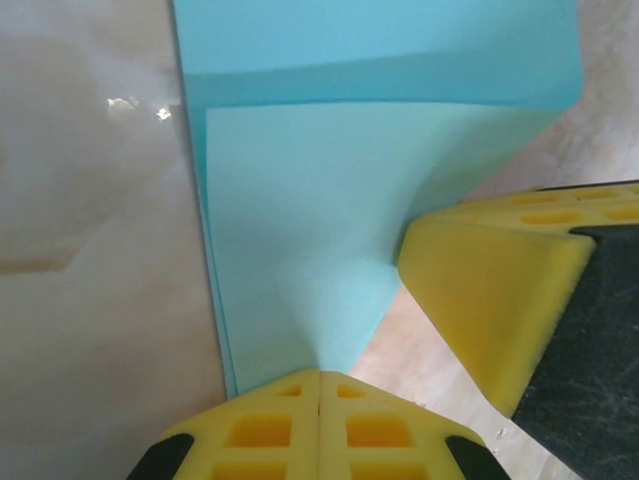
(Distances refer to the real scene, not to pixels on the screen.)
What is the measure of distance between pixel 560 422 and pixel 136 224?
0.232 feet

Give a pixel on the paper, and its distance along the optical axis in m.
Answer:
(302, 229), 0.079 m

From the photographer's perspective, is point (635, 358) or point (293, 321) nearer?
point (635, 358)

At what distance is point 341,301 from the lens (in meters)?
0.09

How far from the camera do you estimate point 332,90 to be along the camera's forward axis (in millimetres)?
75

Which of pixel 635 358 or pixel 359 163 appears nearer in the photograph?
pixel 635 358

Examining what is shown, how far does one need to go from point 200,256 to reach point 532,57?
0.334 feet

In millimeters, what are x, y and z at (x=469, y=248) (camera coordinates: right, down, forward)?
(27, 2, 74)

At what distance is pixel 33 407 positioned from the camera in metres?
0.06

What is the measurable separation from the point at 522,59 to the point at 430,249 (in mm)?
62

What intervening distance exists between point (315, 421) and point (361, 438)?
0.01m

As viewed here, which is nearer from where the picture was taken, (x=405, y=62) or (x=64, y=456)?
(x=64, y=456)

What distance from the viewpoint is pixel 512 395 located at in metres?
0.06

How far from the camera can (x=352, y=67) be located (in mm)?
77

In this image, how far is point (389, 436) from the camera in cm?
7.2

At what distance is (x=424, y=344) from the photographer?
117 mm

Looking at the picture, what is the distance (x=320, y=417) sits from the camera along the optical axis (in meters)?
0.07

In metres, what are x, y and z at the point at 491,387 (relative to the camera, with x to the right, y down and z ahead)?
(0.028, 0.024, 0.066)
